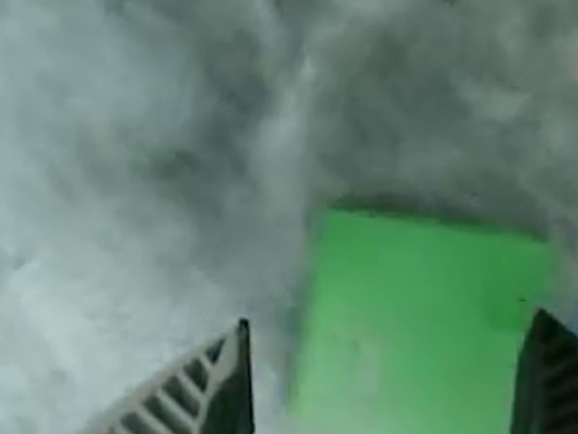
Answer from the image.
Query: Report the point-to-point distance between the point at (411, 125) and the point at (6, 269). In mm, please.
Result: Approx. 72 mm.
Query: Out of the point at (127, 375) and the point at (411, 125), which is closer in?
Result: The point at (411, 125).
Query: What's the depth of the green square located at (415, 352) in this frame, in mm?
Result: Approx. 133 mm.
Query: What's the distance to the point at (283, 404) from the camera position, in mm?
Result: Approx. 150 mm.
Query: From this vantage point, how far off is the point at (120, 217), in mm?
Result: Approx. 143 mm.
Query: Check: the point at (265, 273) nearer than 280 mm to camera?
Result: Yes.
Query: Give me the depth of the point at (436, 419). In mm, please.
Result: Approx. 136 mm.
